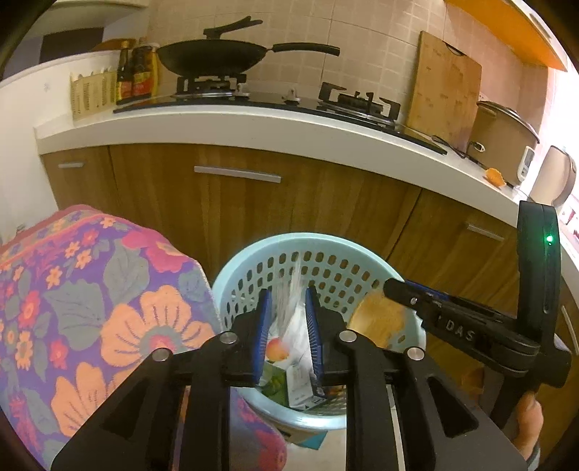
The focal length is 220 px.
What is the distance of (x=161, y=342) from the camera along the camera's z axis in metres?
0.13

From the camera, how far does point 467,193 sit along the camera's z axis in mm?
280

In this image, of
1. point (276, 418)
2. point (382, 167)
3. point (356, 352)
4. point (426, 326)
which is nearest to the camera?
point (356, 352)

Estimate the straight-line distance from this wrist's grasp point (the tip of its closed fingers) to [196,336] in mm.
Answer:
82

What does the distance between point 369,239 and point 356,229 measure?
0.03 metres

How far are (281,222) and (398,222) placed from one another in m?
0.21

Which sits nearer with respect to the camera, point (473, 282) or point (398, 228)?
point (398, 228)

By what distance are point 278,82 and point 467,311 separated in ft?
2.89

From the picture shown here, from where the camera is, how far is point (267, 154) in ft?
1.01

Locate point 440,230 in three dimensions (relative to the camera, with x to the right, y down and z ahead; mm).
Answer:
(287, -17, 354)

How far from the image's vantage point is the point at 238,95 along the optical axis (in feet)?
1.15

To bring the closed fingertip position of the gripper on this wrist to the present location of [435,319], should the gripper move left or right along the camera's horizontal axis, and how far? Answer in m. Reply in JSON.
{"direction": "right", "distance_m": 0.086}

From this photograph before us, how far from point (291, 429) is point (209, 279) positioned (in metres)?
0.42

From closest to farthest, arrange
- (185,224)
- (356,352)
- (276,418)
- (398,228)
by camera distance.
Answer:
(356,352)
(276,418)
(398,228)
(185,224)

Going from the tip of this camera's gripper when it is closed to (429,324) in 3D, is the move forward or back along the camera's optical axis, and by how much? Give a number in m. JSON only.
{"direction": "back", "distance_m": 0.025}

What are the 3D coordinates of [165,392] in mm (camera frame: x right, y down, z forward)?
(-39, 48, 49)

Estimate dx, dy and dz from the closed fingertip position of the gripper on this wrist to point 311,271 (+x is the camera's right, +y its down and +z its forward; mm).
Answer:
(38, 20, 245)

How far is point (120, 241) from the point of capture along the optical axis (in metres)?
0.19

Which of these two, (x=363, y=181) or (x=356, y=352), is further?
(x=363, y=181)

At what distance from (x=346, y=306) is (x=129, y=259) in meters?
0.35

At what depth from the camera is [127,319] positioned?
0.447ft

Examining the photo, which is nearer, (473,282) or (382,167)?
(382,167)

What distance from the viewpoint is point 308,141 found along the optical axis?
281mm

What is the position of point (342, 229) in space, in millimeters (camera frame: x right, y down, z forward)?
(93, -17, 384)

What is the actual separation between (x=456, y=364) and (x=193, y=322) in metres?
1.09

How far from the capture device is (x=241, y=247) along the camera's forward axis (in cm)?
43.8

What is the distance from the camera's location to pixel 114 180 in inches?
14.18
